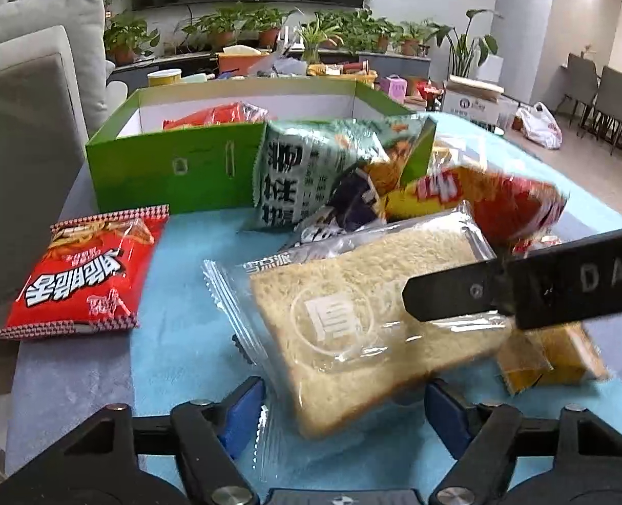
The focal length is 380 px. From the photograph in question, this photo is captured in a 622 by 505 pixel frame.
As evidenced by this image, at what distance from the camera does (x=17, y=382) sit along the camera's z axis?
14.8 centimetres

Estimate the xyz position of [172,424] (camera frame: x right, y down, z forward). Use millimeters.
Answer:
(-36, 42, 85)

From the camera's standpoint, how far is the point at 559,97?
344.0cm

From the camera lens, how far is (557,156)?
2.339 metres

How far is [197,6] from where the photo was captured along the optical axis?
1951mm

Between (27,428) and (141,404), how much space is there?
63 millimetres

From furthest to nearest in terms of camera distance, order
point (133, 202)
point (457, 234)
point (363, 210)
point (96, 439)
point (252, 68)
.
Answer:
1. point (252, 68)
2. point (133, 202)
3. point (363, 210)
4. point (457, 234)
5. point (96, 439)

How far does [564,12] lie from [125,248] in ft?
14.956

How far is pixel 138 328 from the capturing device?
0.604 feet

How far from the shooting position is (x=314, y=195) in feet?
0.772

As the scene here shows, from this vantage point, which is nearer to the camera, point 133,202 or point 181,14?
point 133,202

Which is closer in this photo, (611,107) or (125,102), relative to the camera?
(125,102)

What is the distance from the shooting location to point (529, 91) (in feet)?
10.608

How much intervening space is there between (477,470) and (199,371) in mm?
135

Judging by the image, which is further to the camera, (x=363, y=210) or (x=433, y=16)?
(x=433, y=16)

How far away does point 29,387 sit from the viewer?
0.146m

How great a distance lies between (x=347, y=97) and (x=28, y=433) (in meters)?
0.452

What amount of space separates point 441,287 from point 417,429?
0.065m

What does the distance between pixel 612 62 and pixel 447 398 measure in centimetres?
565.7

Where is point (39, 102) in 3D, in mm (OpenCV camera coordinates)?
(-316, -183, 338)

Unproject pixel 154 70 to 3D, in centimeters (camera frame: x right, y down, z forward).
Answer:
(-91.8, -107.2, 193.3)

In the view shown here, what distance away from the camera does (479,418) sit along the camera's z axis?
90 mm

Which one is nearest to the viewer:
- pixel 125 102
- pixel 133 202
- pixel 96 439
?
pixel 96 439
